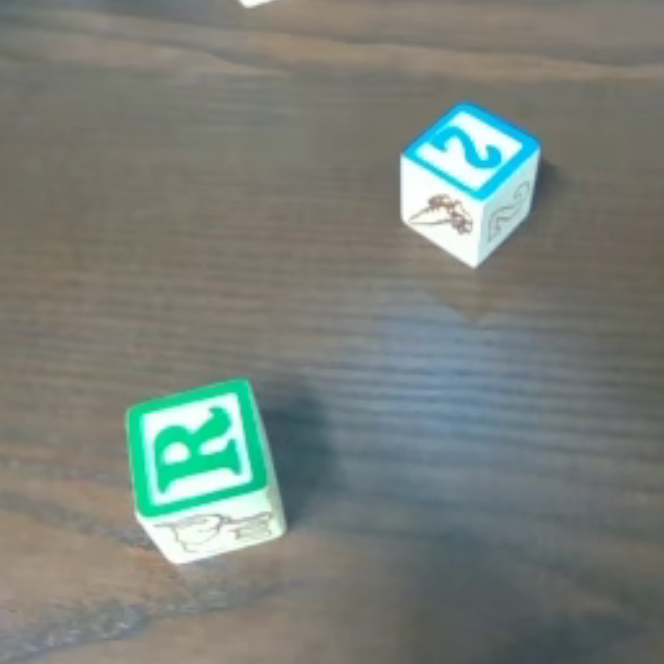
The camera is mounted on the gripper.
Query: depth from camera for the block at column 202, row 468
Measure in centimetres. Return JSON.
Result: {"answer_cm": 19}
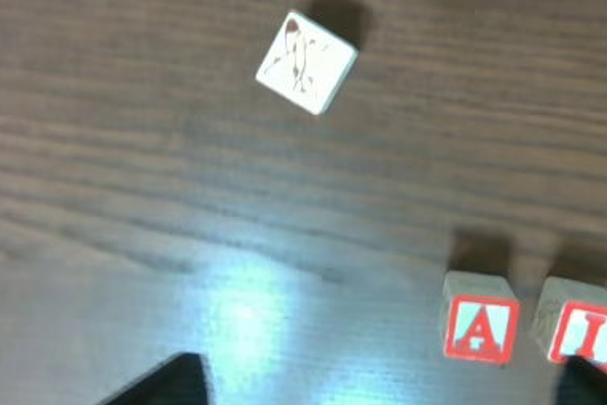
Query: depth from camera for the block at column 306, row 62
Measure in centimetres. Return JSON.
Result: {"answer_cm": 21}
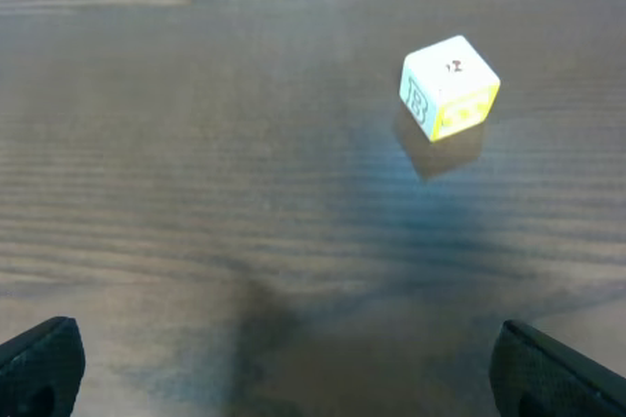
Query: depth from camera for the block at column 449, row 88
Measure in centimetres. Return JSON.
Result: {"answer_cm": 19}
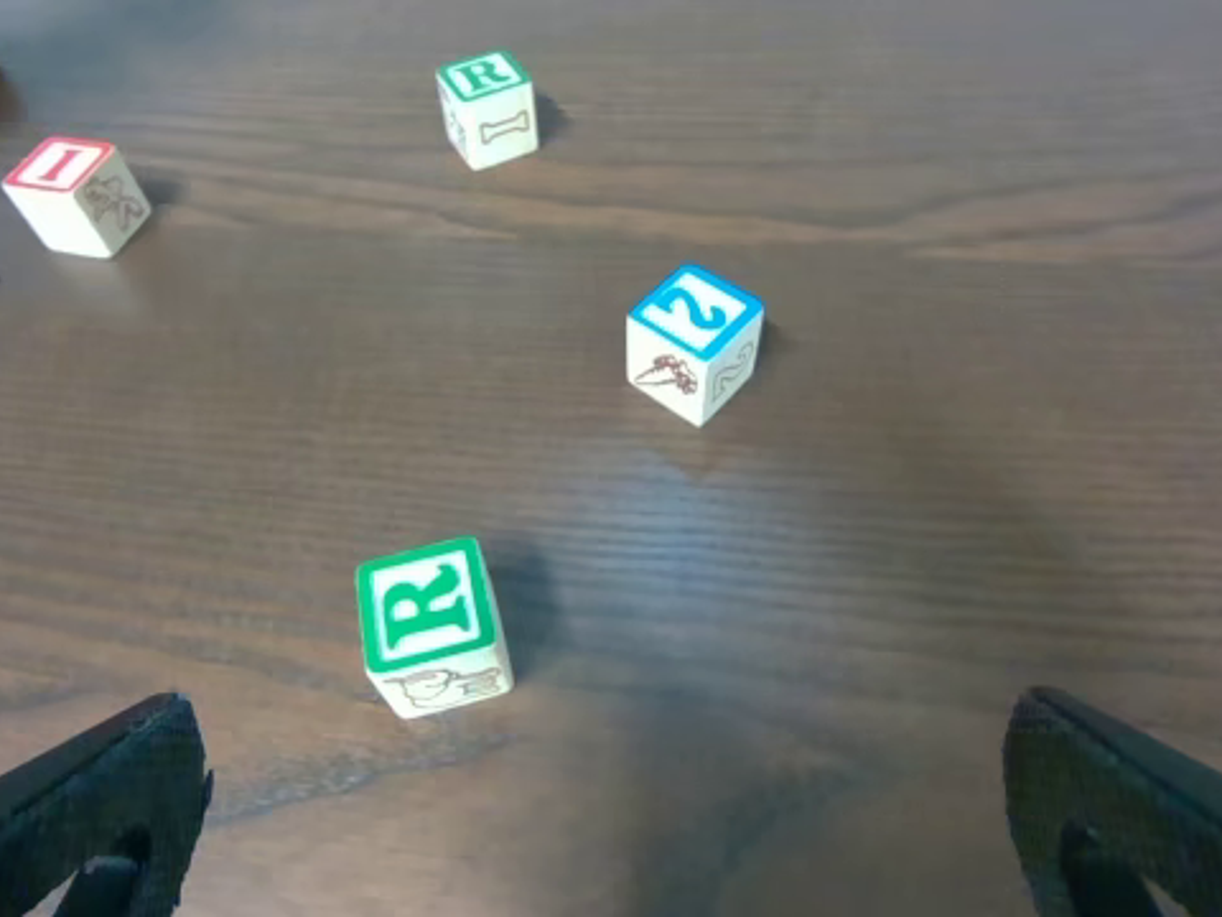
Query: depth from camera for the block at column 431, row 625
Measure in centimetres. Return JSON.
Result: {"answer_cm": 19}
